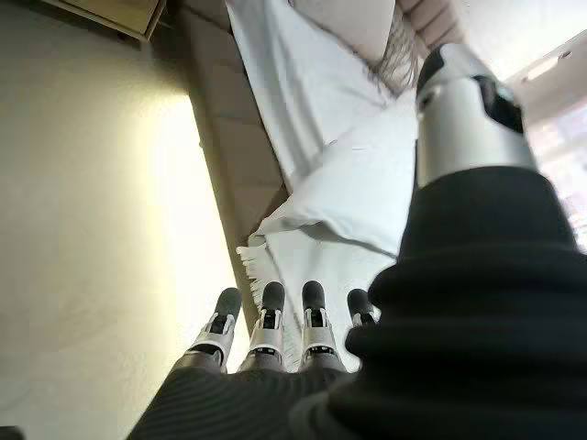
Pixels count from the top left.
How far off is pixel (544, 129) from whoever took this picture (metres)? Pixel (544, 129) sits about 2.525 metres away.
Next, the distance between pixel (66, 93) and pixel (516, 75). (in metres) That's roughly 3.076 metres.
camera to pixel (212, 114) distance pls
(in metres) Looks like 0.747 metres.
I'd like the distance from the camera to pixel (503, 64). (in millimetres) Approximately 2187 millimetres.
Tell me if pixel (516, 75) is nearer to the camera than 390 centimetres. yep
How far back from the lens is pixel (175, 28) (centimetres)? Approximately 82.6 centimetres.
